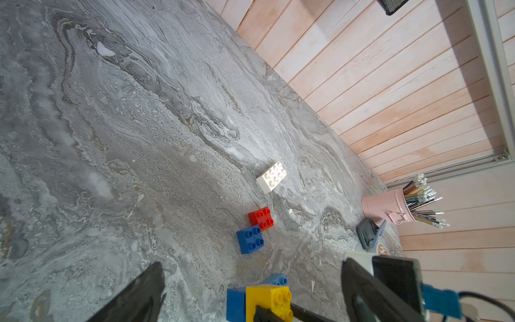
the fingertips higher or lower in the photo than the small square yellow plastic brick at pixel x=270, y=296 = higher
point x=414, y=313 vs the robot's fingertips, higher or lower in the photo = lower
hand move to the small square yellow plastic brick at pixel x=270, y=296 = 1 inch right, then 4 inches down, then 2 inches forward
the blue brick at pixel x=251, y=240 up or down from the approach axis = down
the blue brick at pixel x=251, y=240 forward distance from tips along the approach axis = 5 inches
